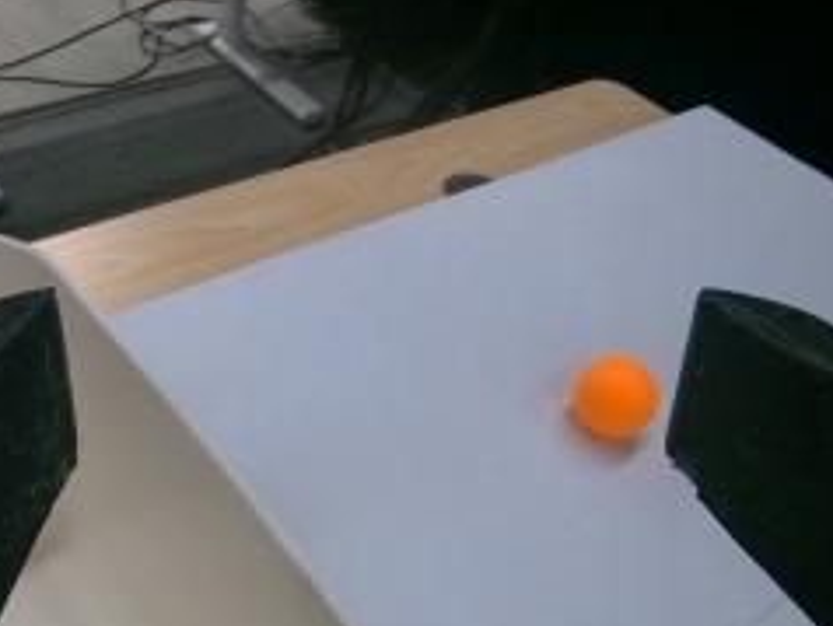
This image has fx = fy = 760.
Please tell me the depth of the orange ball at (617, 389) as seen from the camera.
It's 36.2 centimeters away.
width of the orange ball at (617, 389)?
3.9 centimeters or so.
